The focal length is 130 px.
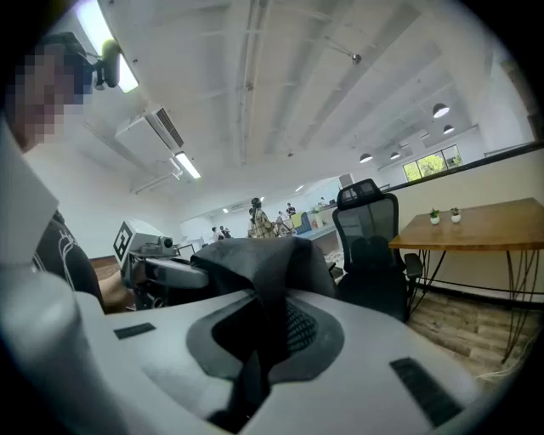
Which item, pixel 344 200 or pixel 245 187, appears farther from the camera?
pixel 245 187

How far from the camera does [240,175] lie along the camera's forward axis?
161.81 inches

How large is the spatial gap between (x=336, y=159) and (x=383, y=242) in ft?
16.296

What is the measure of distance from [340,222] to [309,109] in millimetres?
3202

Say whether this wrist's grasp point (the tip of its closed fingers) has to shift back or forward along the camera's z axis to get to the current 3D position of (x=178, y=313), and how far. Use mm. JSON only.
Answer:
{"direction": "back", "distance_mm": 55}

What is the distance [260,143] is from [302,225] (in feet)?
9.488

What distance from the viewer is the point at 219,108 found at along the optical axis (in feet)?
6.067

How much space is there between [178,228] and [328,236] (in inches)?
176.61

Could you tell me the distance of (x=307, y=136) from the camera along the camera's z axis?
3.684 m

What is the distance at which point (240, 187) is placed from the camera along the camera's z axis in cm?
419.0

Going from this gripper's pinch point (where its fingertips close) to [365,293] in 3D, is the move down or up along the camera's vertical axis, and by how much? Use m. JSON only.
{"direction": "down", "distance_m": 0.435}

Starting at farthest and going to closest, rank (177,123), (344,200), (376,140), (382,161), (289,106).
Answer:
1. (382,161)
2. (376,140)
3. (289,106)
4. (177,123)
5. (344,200)

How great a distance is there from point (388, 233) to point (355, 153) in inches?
224.25

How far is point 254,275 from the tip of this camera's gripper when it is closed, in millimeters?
16

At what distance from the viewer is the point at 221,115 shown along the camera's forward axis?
2020mm

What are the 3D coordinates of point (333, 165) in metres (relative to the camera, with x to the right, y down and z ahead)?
(2.432, -2.163, 4.639)

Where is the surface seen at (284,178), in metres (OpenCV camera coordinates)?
(0.407, -1.440, 4.444)

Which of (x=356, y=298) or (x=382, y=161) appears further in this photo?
(x=382, y=161)

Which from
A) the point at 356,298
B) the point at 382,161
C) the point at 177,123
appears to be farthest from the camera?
the point at 382,161

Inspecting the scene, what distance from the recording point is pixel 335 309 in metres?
0.064

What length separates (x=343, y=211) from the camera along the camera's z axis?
998 mm

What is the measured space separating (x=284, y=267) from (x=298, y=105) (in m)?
3.601

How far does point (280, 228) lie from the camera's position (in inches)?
92.54

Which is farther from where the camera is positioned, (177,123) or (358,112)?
(358,112)

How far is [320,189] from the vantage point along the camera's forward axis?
5.133 metres

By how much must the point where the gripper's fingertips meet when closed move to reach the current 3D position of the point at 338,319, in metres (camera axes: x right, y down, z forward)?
(0.042, 0.001, -0.052)

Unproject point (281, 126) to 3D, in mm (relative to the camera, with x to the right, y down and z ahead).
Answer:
(238, -2501, 3000)
